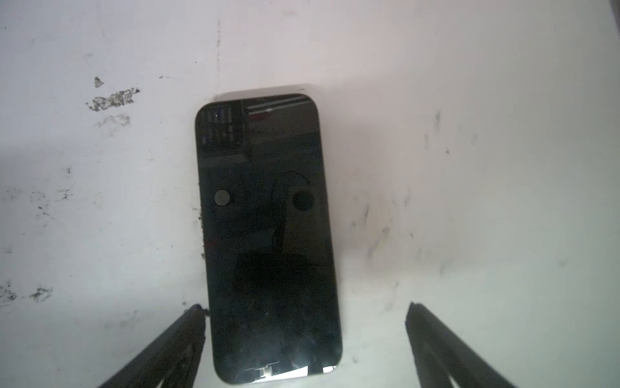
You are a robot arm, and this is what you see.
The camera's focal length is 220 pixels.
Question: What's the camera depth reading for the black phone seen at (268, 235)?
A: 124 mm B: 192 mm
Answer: A

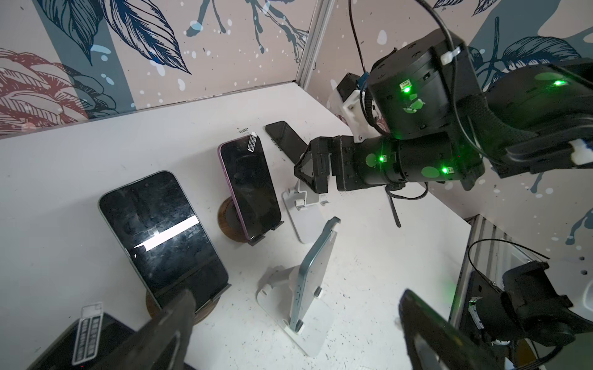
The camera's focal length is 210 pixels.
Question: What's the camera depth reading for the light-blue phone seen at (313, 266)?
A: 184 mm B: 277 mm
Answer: A

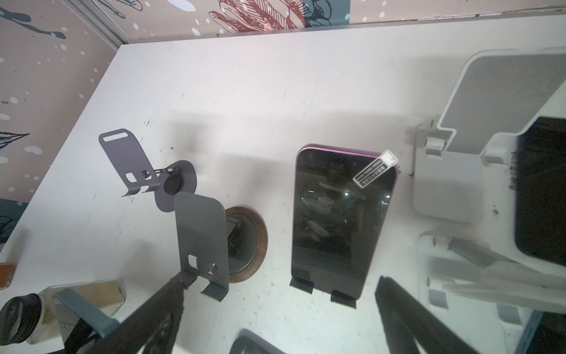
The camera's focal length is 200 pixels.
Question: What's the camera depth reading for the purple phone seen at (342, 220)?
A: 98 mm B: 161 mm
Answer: B

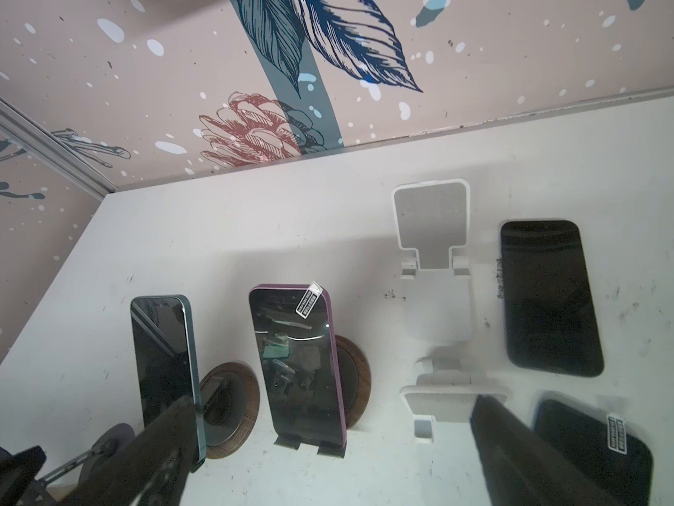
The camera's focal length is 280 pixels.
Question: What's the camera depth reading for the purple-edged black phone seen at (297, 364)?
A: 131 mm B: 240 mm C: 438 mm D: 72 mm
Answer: B

